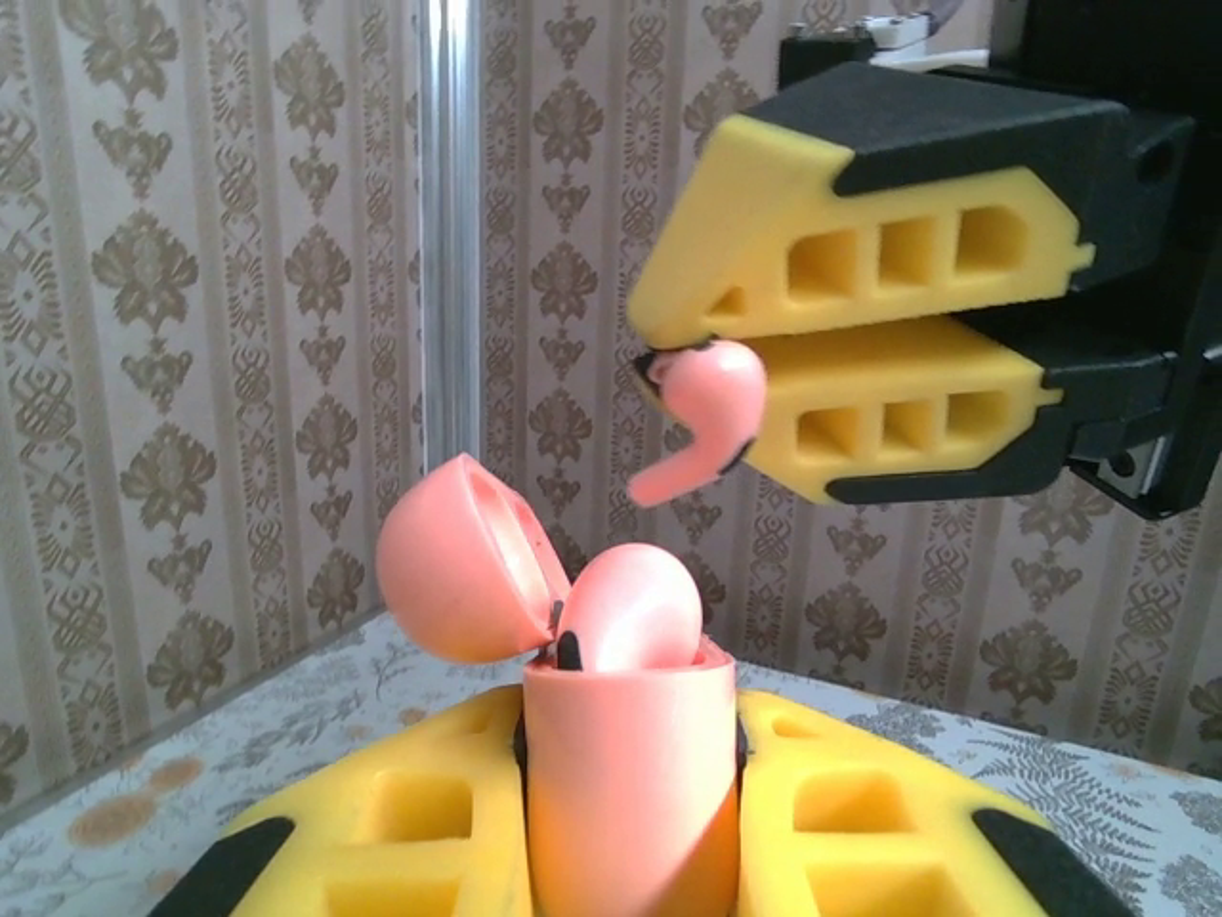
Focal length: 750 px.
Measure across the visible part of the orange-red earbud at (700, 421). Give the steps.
True size ≈ 2.4 cm
Opposite edges: (688, 491), (716, 341)
Apparent size = √((716 − 688)² + (491 − 341)²) = 153 px
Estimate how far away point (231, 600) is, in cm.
55.8
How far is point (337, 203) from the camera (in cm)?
59.7
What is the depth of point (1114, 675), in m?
0.557
